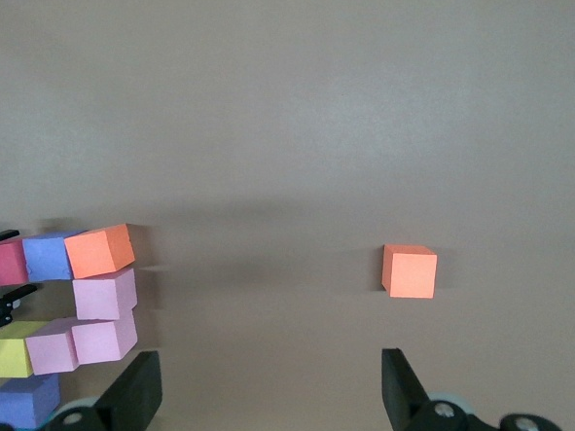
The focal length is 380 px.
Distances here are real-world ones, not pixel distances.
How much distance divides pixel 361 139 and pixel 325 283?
0.221m

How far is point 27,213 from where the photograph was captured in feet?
1.914

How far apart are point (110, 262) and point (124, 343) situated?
5.15 inches

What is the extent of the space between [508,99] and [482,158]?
3.44 inches

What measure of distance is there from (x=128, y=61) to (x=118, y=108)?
0.068 metres

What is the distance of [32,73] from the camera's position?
0.553 metres

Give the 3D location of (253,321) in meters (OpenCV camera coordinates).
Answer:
(-0.053, 0.166, 0.590)

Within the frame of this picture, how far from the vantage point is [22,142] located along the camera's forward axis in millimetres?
568

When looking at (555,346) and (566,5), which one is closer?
(566,5)

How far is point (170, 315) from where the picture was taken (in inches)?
23.44

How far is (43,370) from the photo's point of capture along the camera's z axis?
1.806ft

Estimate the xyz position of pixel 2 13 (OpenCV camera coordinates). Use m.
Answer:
(-0.404, -0.287, 0.543)

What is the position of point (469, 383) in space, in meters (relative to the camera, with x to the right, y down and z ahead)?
(0.290, 0.268, 0.586)

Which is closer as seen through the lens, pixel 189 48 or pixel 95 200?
pixel 189 48

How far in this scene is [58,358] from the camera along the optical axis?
21.52 inches

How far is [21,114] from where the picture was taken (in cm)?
56.2

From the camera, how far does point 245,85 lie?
539mm

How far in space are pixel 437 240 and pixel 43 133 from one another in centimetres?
60.8

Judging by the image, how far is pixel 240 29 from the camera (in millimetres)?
528

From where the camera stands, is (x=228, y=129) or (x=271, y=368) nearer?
(x=228, y=129)

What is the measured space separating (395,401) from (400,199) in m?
0.450
